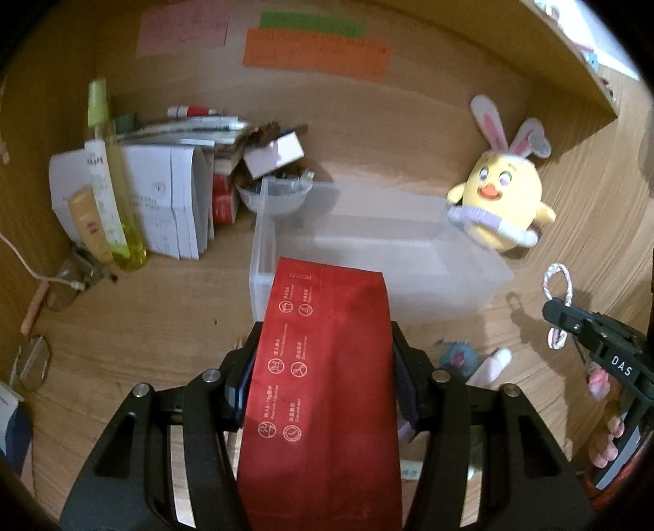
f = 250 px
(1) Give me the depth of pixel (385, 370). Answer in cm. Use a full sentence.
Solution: The estimated depth of pixel (385, 370) from the camera is 8.5 centimeters.
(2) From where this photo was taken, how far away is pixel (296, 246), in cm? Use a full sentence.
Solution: Pixel (296, 246) has a depth from the camera of 30.9 centimeters.
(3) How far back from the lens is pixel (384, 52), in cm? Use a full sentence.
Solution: From the lens, pixel (384, 52) is about 26.5 centimeters away.
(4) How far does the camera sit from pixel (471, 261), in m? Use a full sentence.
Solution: Along the camera's viewing axis, pixel (471, 261) is 0.279 meters out.
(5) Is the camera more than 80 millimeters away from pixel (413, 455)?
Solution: yes
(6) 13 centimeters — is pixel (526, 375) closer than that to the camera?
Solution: no
